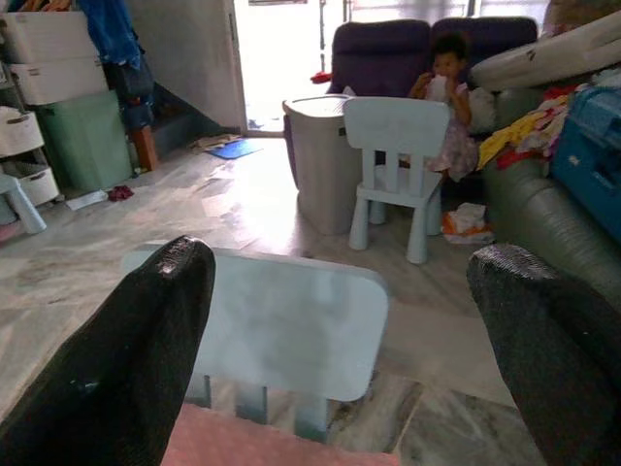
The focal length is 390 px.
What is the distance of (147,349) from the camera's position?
0.211 ft

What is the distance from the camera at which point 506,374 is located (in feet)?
0.30

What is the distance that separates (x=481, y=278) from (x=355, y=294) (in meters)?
0.36

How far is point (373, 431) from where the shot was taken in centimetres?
95.9

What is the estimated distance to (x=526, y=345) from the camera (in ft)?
0.26

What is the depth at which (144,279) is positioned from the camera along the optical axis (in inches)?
3.04

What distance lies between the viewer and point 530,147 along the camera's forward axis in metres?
1.29

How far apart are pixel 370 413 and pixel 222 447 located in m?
0.62

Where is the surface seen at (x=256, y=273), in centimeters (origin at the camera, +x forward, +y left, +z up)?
(48.1, 6.6, -5.3)

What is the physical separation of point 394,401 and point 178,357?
1065mm

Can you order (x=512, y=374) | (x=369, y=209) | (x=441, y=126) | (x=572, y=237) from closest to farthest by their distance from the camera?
(x=512, y=374), (x=572, y=237), (x=441, y=126), (x=369, y=209)

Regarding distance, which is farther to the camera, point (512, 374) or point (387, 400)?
point (387, 400)

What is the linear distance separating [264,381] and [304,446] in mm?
93

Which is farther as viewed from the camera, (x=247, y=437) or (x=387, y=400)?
(x=387, y=400)

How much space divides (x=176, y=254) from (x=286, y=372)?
459 mm

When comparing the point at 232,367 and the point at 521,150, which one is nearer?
the point at 232,367

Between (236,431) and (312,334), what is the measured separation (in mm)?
155

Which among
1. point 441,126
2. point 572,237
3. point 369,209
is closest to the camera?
point 572,237

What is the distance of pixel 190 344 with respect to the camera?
8.3 centimetres

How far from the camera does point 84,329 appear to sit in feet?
0.22

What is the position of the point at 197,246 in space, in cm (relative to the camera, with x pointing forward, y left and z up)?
(9.7, 2.8, -0.4)

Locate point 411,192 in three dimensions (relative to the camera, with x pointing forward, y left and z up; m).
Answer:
(1.407, -0.358, 0.131)

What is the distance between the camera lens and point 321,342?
0.48 m
